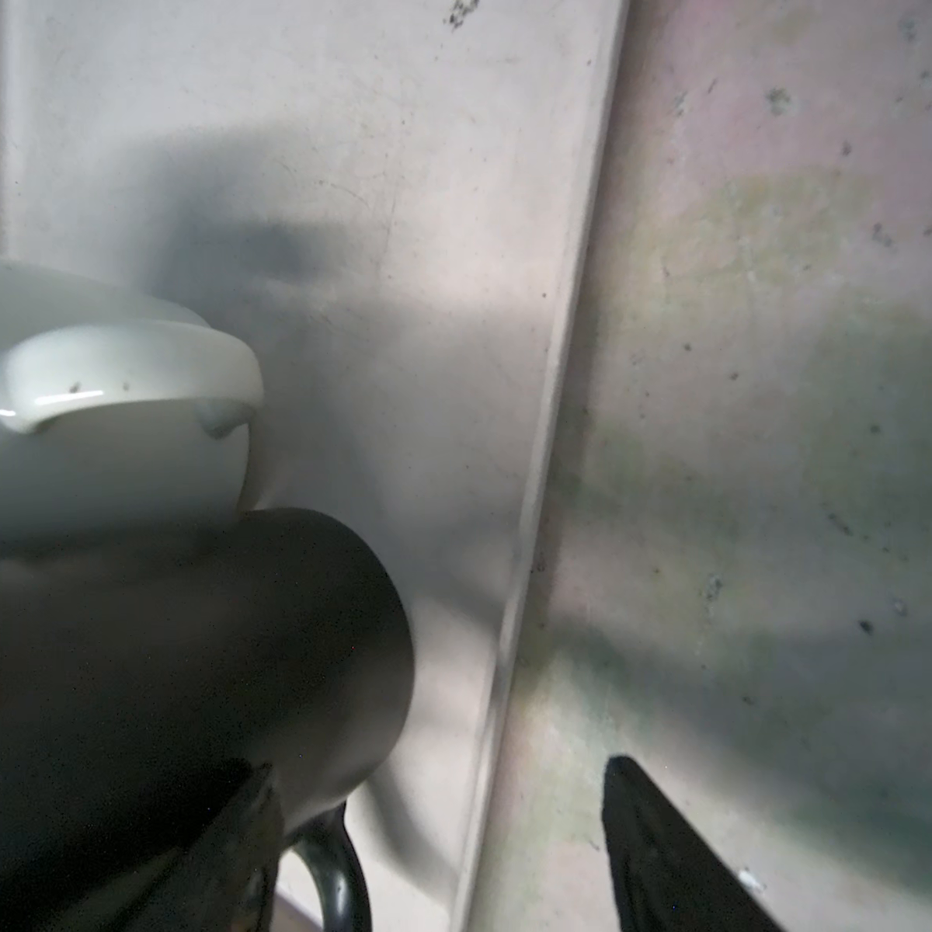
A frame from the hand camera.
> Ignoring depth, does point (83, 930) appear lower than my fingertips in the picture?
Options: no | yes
yes
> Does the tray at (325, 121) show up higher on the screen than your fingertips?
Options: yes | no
yes
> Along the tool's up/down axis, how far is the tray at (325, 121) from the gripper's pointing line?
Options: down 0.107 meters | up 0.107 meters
up 0.107 meters
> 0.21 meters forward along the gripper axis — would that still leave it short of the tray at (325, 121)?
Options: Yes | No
No
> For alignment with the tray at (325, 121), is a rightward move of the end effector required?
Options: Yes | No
No
